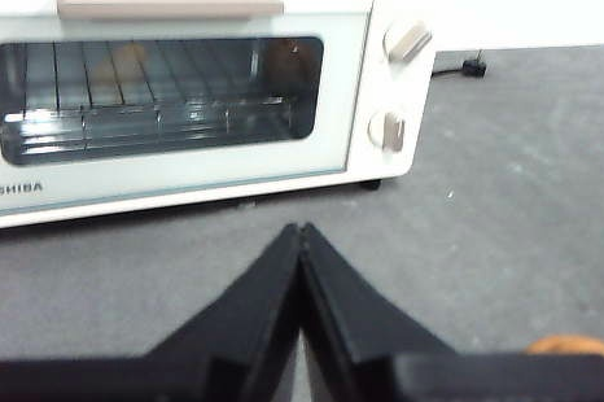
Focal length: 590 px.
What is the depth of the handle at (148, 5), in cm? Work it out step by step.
Physical size ~ 13.3 cm
Edges: (57, 5), (283, 5)
Apparent size = 283 - 57 = 226 px
Depth = focal length * physical size / apparent size = 590 * 13.3 / 226 = 34.7 cm
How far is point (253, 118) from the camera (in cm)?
44.9
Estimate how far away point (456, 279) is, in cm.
44.6
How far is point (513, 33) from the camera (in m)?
0.979
